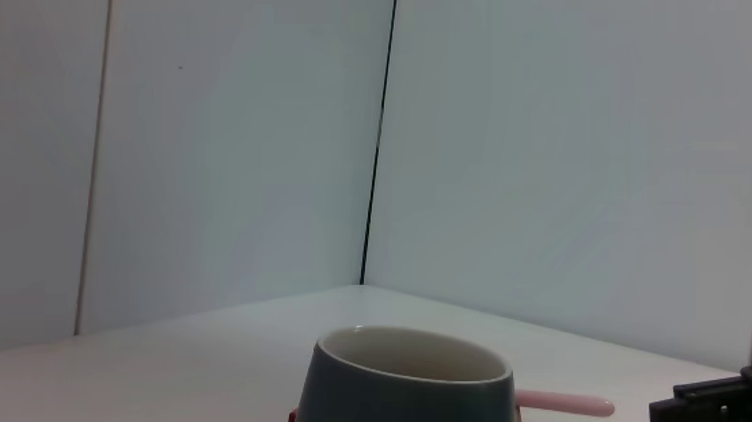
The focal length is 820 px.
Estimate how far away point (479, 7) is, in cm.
89.2
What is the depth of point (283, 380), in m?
0.57
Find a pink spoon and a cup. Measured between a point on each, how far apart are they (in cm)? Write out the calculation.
Pink spoon: pixel (588, 406), depth: about 48.7 cm
Cup: pixel (405, 407), depth: about 28.8 cm
Difference in the image plane: about 13.5 cm
Depth difference = 48.7 - 28.8 = 19.9 cm
Total distance = sqrt(difference in the image plane^2 + depth difference^2) = sqrt(13.5^2 + 19.9^2) = 24.0 cm
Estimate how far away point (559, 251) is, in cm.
83.9
